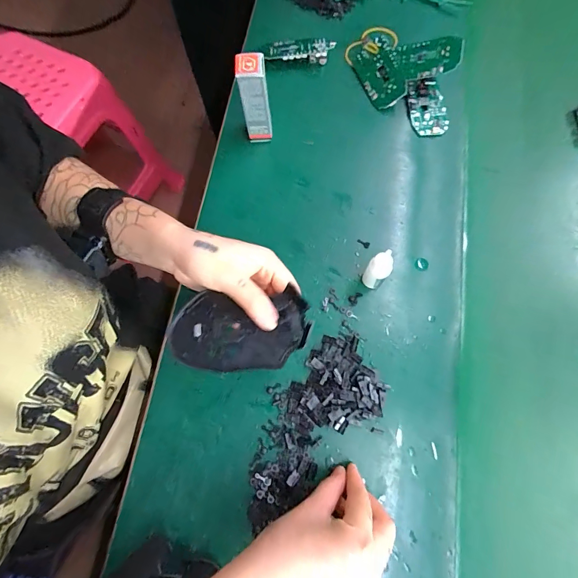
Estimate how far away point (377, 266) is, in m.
0.34
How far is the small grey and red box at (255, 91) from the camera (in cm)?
38.4
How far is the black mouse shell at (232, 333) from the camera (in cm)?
29.3
